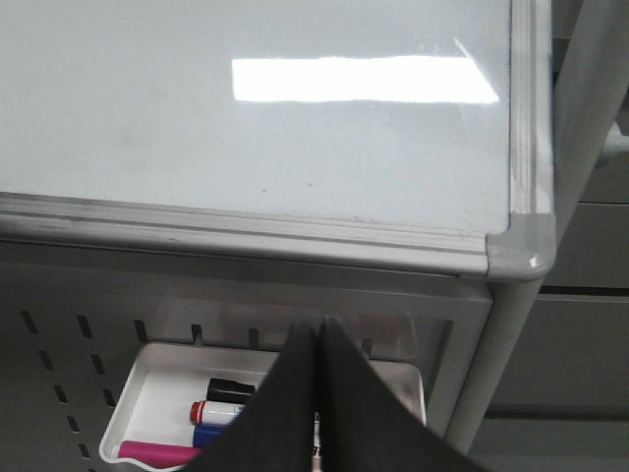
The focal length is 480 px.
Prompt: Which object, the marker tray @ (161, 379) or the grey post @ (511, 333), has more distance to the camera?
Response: marker tray

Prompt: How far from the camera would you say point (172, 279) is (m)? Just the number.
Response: 0.292

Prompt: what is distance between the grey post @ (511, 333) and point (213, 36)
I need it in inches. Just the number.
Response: 9.5

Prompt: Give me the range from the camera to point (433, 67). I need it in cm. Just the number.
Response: 24.4

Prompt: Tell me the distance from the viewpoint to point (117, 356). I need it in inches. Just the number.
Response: 14.3

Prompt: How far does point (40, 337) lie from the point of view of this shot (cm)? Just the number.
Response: 35.1

